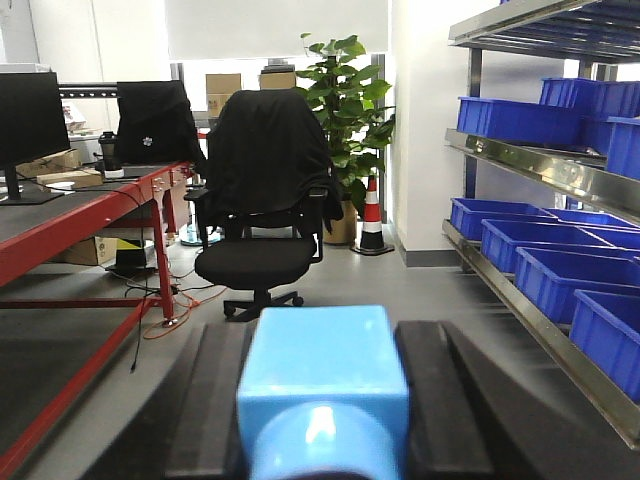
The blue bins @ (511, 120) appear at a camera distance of 212 centimetres.
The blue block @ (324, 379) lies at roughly 8 centimetres from the camera.
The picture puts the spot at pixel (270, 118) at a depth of 231 centimetres.
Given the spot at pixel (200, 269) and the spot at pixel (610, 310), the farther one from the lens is the spot at pixel (200, 269).
